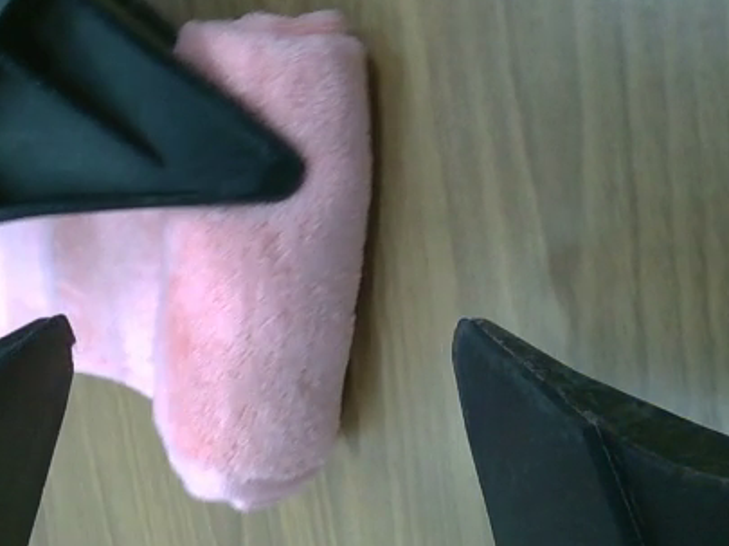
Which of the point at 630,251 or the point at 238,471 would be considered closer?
the point at 630,251

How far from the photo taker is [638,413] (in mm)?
96

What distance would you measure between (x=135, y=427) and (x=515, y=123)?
202 millimetres

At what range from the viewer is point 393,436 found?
8.51 inches

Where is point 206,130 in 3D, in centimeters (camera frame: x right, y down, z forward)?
(-3.8, -3.4, 16.7)

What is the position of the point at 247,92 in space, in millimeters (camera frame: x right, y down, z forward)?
(-29, -45, 173)

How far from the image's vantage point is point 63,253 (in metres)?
0.29

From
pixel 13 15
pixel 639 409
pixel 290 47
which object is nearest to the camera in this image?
pixel 639 409

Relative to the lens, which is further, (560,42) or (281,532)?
(281,532)

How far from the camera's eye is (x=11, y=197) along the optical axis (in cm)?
16.7

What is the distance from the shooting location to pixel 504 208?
18.2 cm

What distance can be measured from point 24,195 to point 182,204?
4.0 cm

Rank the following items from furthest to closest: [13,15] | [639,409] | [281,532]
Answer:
[281,532] → [13,15] → [639,409]

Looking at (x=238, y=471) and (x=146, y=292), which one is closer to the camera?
(x=238, y=471)

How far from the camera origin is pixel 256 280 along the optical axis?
0.18 metres

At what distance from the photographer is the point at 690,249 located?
0.528 ft

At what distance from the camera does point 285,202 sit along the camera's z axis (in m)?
0.18

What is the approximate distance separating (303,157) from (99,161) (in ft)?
0.17

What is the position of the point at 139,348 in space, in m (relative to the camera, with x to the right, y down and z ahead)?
(-0.088, 0.029, 0.267)

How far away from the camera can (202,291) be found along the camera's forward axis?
0.602 feet

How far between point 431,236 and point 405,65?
4.6 cm

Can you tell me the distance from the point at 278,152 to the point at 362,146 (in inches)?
0.98

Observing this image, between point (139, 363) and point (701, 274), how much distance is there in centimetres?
19.7
